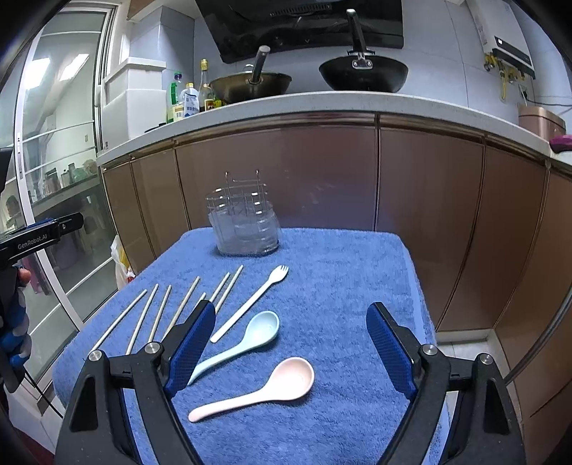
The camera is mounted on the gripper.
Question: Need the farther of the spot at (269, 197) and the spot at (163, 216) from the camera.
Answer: spot at (163, 216)

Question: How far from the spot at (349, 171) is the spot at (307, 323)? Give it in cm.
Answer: 35.4

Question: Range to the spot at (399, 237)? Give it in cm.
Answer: 48.6

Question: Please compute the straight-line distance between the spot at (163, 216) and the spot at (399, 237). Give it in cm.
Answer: 74.9

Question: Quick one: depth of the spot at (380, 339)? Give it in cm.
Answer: 9.1

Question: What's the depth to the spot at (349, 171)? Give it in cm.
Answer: 47.9

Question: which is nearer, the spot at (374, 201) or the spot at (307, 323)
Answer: spot at (307, 323)

